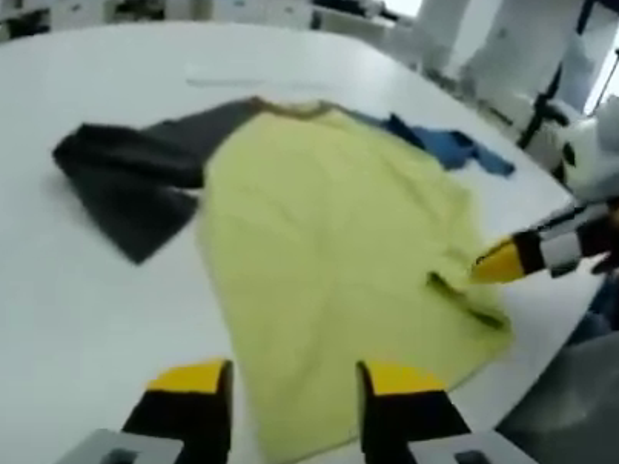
### From where this photo was taken, how far away is the spot at pixel <86, 54>? Use cm. A rough figure will do. Tell me briefly.
50cm or so.

### From the camera, how far is the spot at pixel <407, 432>? Use cm. A rough figure will do. Tell me briefly.
About 7cm.

### Who's farther from the camera here, the spot at pixel <264, 446> or the spot at pixel <312, 237>? Tell me briefly.
The spot at pixel <312, 237> is the farther one.

### Which has the larger depth value, the spot at pixel <205, 16> or the spot at pixel <48, 88>? Tell me briefly.
The spot at pixel <205, 16> is further away.

### depth of the spot at pixel <14, 185>
Use cm. A rough figure will do. Tell me briefly.
Around 22cm.

